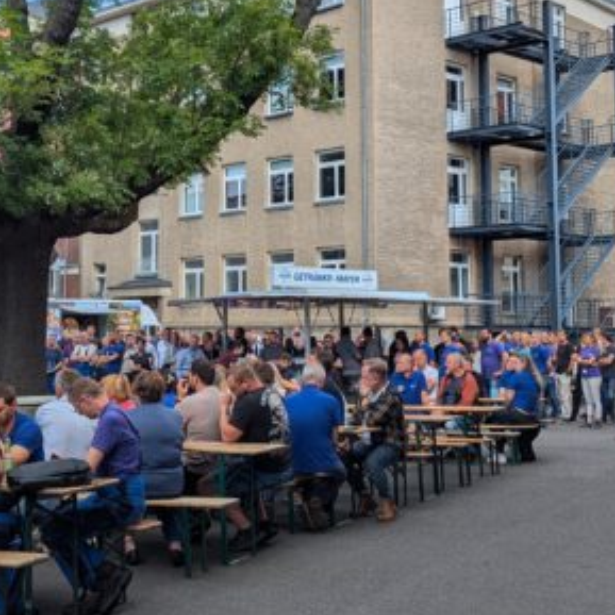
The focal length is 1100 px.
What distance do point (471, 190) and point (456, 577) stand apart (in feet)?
100.0

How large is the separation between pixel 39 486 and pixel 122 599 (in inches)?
45.5

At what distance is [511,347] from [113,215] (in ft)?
33.4

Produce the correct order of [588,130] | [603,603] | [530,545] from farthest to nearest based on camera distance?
[588,130] > [530,545] > [603,603]

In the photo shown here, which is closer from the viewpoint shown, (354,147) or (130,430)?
(130,430)

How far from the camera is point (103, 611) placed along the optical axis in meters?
7.48

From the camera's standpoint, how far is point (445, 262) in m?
36.6

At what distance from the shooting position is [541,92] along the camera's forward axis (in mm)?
40720

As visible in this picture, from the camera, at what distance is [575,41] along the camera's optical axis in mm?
42619

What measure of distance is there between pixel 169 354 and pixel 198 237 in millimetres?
14832

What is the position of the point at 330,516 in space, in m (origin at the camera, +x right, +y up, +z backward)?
(0.21, -2.01, -10.95)

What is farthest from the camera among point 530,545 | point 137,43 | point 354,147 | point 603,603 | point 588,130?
point 588,130

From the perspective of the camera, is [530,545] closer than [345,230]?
Yes

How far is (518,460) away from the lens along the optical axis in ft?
53.5

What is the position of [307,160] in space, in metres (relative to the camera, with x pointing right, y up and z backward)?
(0.00, 4.92, -36.71)

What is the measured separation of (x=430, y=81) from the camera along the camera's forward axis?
3690 centimetres

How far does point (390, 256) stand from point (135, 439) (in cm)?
2703

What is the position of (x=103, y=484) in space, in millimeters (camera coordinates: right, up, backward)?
(-1401, -1208, -7531)

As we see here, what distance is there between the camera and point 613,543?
10.1 meters

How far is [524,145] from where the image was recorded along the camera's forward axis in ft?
132

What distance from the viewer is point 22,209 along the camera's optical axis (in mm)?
14612

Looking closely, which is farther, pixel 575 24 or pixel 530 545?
pixel 575 24

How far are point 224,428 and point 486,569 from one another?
2.61 m
